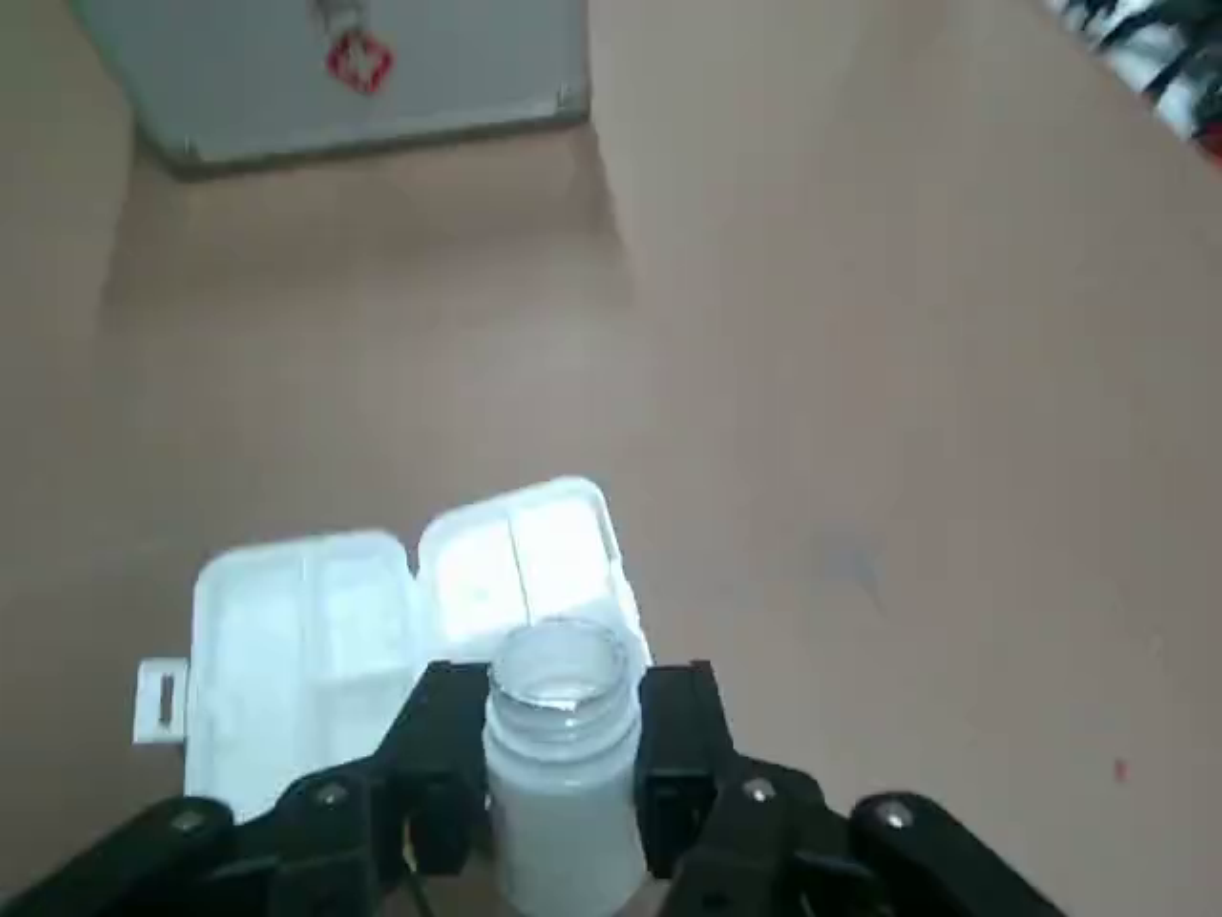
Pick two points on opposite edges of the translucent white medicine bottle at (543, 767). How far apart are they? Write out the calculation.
Actual size ≈ 2.3 cm
Edge pixels: (488, 769), (633, 765)
Size in the image = √((633 − 488)² + (769 − 765)²) = 145 px
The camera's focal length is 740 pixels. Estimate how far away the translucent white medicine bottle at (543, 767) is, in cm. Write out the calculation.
Distance = focal length × actual size ÷ size in the image = 740 × 2.3 ÷ 145 = 11.7 cm
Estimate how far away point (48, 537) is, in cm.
30.5
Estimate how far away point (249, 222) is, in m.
0.402
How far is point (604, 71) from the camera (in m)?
0.468
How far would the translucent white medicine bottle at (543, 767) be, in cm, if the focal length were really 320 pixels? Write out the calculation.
Distance = focal length × actual size ÷ size in the image = 320 × 2.3 ÷ 145 = 5.1 cm
